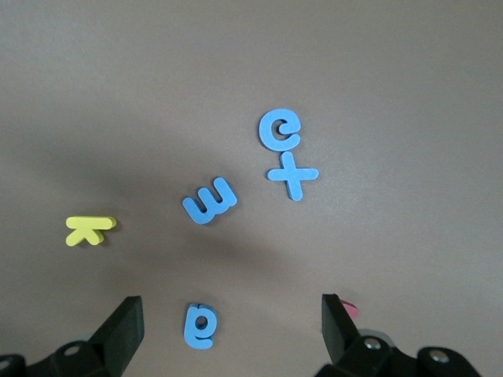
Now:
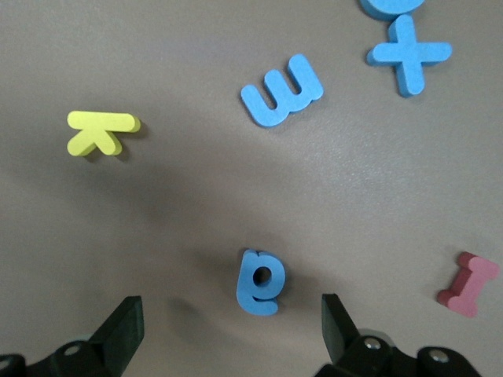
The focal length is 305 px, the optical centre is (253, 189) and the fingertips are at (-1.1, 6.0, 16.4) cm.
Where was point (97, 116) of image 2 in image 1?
[86, 220]
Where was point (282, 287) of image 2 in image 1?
[215, 328]
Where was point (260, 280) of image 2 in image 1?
[200, 325]
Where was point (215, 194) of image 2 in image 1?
[168, 267]
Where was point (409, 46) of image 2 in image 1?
[291, 171]
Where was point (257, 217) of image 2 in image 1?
[197, 281]
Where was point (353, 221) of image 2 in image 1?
[265, 281]
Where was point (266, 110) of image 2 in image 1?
[199, 213]
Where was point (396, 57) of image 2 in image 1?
[283, 178]
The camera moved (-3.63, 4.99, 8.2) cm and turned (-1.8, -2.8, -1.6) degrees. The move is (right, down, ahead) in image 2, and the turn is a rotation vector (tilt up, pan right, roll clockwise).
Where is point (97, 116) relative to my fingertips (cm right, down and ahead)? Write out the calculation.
In image 1: (86, 220)
Lens distortion: small
Corrected for the turn = (86, 220) rotated by (1.8, 2.8, 1.6) degrees = (105, 205)
Parallax in y = 205 - 116 = 89 px
Pixels from centre = 205 - 189 = 16 px
Depth = (focal length * move down - pixels from centre * move ahead) / parallax = (305 * 4.99 - 16 * 8.2) / 89 = (1521.95 - 131.2) / 89 = 1390.75 / 89 = 15.6 cm
Right of the camera = (x - centre x) * depth / focal length = (97 - 253) * 15.6 / 305 = -8.0 cm
Down from the camera = (y - centre y) * depth / focal length = (116 - 189) * 15.6 / 305 = -3.7 cm
From the fingertips = (right, down, depth) - fingertips = (-8.0, -3.7, 15.6) - (-1.1, 6.0, 16.4) = (-6.9, -9.7, -0.8) cm
Between the fingers? no
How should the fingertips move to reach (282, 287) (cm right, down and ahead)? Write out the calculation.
In image 1: (215, 328)
Lens distortion: small
Corrected for the turn = (215, 328) rotated by (1.8, 2.8, 1.6) degrees = (227, 315)
Parallax in x = 227 - 282 = -55 px
Pixels from centre = 227 - 253 = -26 px
Depth = (focal length * move right - pixels from centre * move ahead) / parallax = (305 * (-3.63) - (-26) * 8.2) / (-55) = (-1107.15 - (-213.2)) / (-55) = -893.95 / (-55) = 16.3 cm
Right of the camera = (x - centre x) * depth / focal length = (282 - 253) * 16.3 / 305 = 1.5 cm
Down from the camera = (y - centre y) * depth / focal length = (287 - 189) * 16.3 / 305 = 5.2 cm
From the fingertips = (right, down, depth) - fingertips = (1.5, 5.2, 16.3) - (-1.1, 6.0, 16.4) = (2.6, -0.8, -0.1) cm
Between the fingers? maybe
